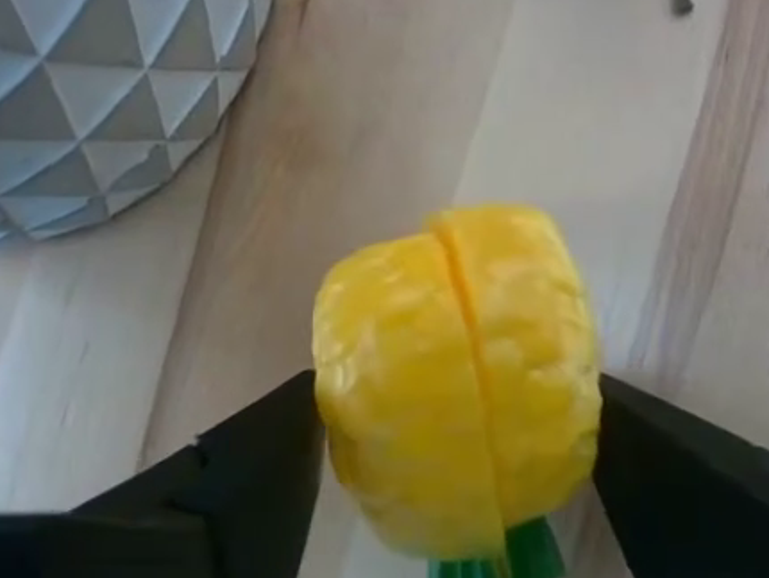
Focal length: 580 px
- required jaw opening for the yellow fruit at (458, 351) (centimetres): 4.3
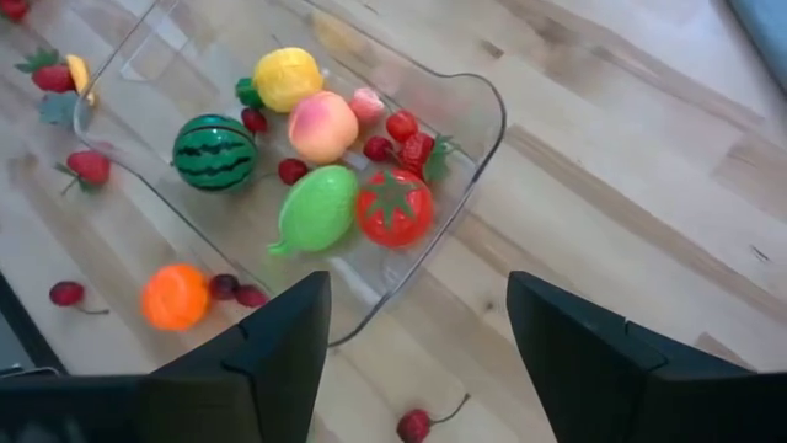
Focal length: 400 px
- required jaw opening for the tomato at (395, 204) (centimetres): 5.2
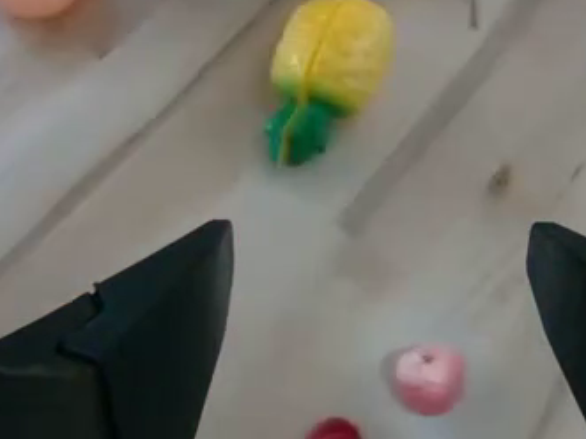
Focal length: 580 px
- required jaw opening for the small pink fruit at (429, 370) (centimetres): 2.8
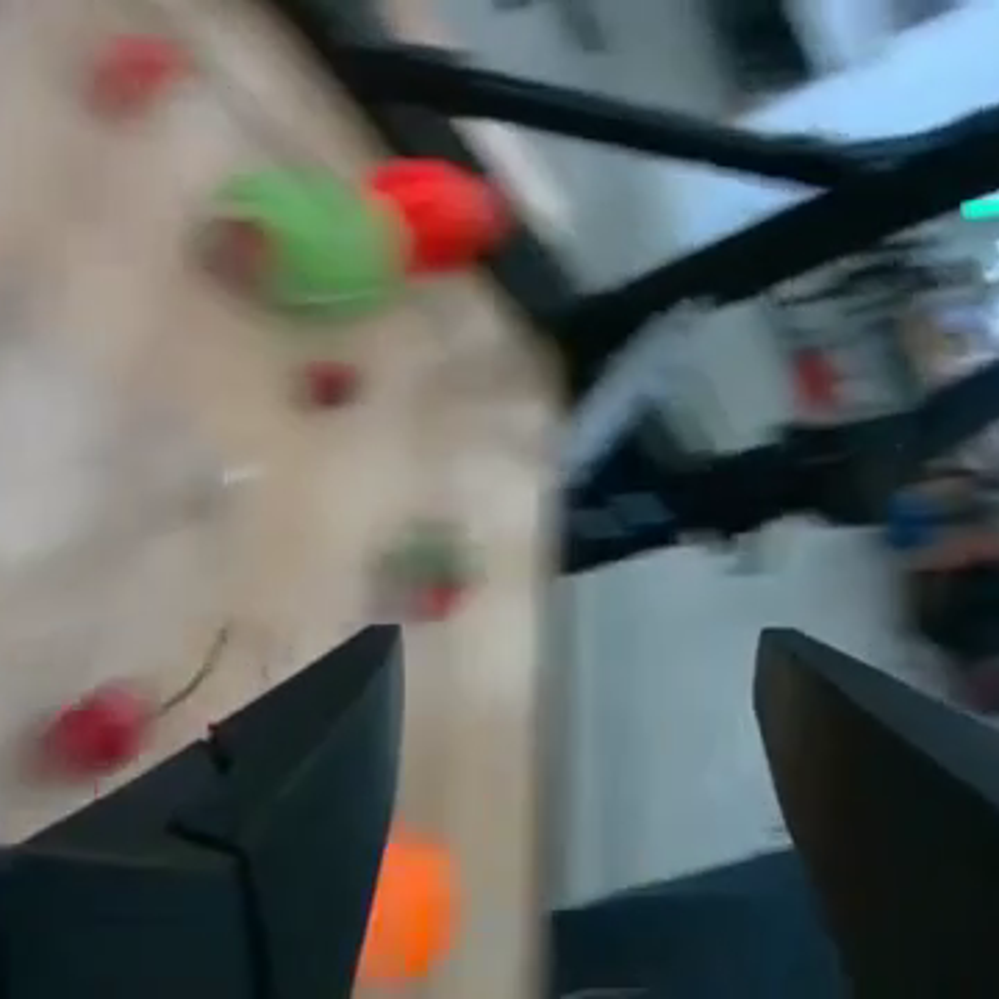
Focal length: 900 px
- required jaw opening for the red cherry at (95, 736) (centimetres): 2.2
